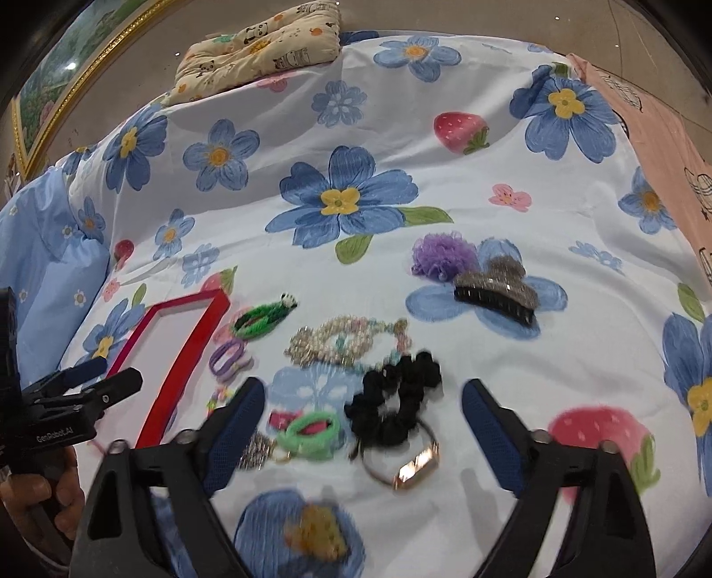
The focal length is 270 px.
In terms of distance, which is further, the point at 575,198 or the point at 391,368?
the point at 575,198

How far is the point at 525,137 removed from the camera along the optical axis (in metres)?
0.39

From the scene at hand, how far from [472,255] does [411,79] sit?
1.351ft

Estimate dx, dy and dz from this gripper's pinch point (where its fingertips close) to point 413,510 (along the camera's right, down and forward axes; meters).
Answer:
(0.033, 0.098, 0.011)

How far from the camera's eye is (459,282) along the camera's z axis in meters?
0.27

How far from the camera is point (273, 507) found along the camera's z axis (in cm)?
14.8

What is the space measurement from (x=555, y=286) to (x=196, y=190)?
68.3cm

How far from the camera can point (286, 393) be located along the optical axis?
0.24m

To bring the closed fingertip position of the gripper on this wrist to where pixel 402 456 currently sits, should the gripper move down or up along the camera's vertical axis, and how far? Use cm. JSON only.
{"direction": "down", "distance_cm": 7.3}

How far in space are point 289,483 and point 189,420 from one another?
0.480 ft

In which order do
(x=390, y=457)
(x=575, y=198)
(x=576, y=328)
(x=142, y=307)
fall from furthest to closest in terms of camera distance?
1. (x=142, y=307)
2. (x=575, y=198)
3. (x=576, y=328)
4. (x=390, y=457)

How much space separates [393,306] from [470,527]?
0.22 m

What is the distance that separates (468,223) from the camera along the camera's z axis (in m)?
0.38

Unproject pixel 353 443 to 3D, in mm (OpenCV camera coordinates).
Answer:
(-6, 107, 193)

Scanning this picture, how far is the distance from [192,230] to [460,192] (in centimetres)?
56.5

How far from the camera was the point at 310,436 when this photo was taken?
0.19 m

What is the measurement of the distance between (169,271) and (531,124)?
2.697ft

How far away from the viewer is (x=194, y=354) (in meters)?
0.30

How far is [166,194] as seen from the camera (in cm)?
49.3

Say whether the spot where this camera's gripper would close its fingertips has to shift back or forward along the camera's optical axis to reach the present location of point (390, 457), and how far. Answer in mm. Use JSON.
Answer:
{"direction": "forward", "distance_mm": 49}

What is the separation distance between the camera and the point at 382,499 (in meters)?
0.15

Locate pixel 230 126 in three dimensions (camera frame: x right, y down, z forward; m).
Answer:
(-0.275, -0.376, 0.437)

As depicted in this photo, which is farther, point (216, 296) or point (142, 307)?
point (142, 307)

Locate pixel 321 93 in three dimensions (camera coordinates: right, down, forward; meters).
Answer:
(-0.080, -0.426, 0.426)

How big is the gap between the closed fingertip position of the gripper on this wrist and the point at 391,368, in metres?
0.10

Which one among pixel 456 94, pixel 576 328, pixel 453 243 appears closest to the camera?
pixel 576 328

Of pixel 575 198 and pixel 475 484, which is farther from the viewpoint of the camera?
pixel 575 198
